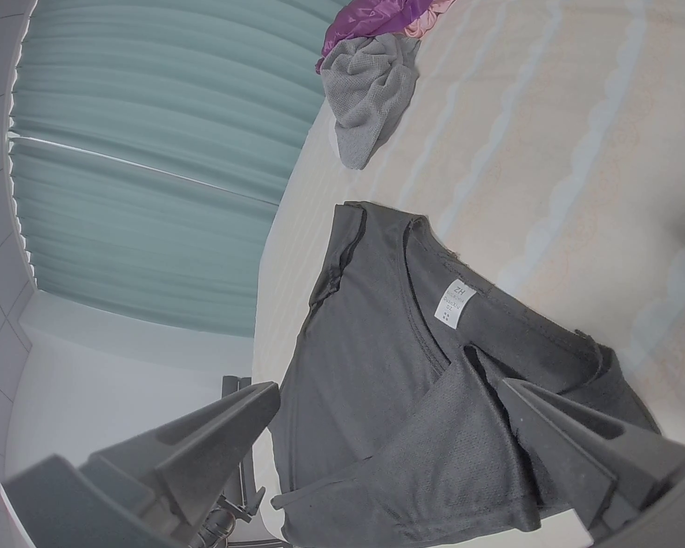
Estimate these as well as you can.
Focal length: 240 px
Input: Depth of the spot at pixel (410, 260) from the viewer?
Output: 20.3 centimetres.
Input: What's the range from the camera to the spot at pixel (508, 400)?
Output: 7.5 centimetres.
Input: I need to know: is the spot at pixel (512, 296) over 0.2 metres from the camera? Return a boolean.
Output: False
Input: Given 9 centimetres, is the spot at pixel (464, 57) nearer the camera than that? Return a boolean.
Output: False
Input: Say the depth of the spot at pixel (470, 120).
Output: 17.0 centimetres.
